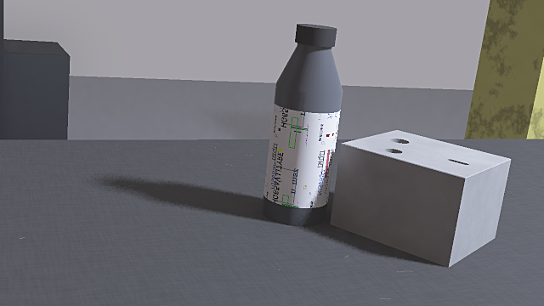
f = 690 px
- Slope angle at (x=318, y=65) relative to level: 67°
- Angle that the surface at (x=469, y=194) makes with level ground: 90°
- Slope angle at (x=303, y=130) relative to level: 90°
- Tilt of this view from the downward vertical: 75°
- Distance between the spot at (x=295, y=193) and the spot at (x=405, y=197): 8 centimeters
